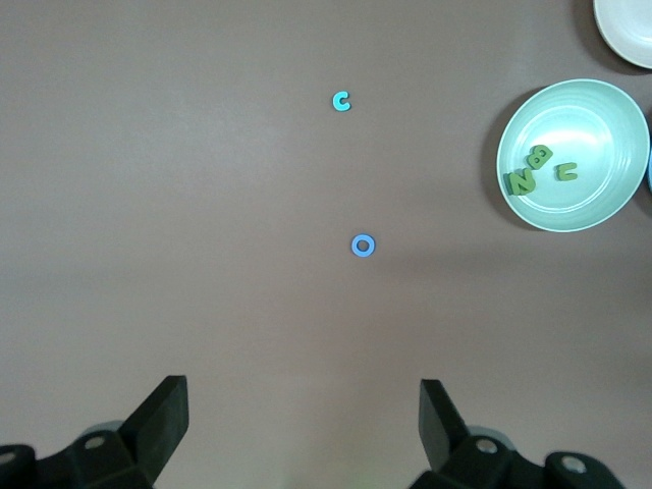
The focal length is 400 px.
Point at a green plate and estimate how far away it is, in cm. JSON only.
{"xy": [585, 122], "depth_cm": 52.7}
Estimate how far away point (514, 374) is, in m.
0.616
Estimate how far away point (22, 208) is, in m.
0.582
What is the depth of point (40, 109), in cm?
55.1
